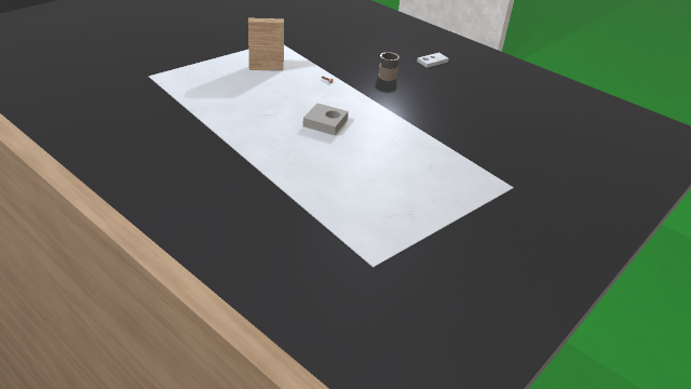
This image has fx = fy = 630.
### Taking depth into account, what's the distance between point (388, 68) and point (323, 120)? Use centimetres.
24.9 centimeters

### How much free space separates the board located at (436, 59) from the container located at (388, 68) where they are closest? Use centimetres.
8.8 centimeters

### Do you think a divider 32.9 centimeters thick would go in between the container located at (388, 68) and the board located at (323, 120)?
no

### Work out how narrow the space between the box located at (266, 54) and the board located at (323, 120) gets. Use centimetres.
17.8 centimeters

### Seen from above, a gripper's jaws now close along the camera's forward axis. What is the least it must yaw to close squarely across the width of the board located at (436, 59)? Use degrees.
35 deg

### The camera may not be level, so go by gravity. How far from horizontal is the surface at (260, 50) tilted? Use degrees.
90 deg

